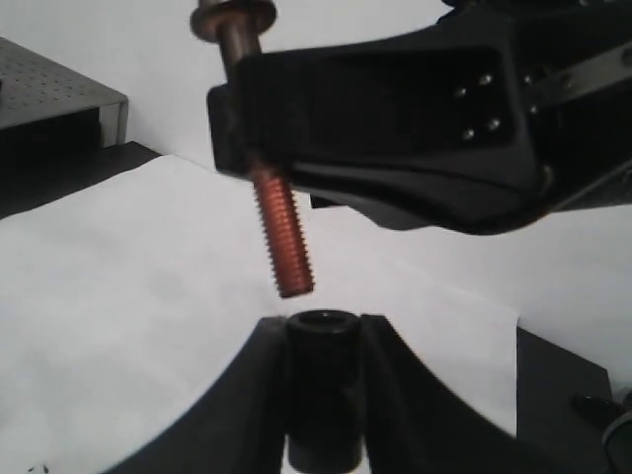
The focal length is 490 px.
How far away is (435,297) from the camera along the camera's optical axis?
63.8 cm

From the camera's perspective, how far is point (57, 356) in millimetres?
408

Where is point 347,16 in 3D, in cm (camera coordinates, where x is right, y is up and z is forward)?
(3.4, 22.6, 55.6)

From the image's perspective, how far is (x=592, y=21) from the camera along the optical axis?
138 millimetres

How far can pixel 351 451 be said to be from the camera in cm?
10.6

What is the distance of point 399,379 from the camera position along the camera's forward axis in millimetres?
86

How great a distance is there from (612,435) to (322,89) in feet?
1.33

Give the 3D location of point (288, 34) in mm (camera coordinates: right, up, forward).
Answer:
(-34, 219, 590)

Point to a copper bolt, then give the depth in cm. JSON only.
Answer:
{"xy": [281, 232], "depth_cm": 12.0}

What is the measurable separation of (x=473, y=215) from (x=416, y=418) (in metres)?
0.08

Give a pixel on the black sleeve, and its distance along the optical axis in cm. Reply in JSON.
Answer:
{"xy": [323, 396], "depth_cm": 10.4}

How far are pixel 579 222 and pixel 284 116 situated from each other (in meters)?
0.55

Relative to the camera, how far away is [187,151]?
73.7cm

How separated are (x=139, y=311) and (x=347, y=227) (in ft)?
1.05

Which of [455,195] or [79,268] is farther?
[79,268]

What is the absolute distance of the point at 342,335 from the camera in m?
0.10

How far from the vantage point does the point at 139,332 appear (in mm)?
453

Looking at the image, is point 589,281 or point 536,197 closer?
point 536,197

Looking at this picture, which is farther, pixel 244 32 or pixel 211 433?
pixel 244 32
